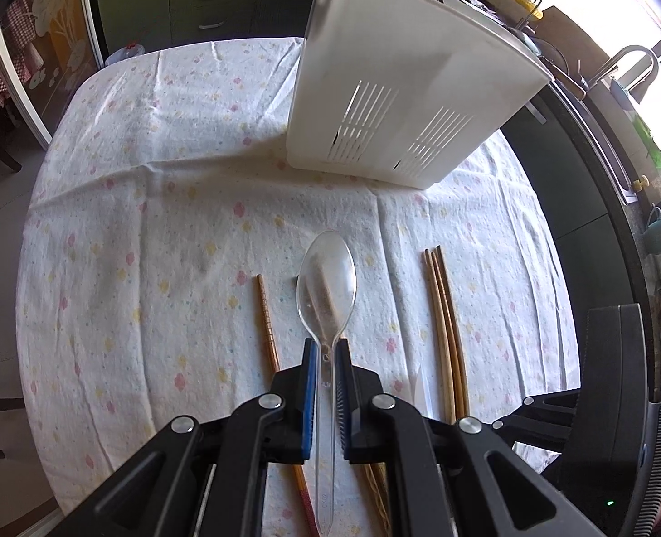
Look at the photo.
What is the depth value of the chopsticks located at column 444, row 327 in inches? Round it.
8in, roughly.
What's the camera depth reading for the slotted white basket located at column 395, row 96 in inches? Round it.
Around 5in.
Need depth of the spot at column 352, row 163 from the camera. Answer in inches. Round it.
Estimated at 8in.
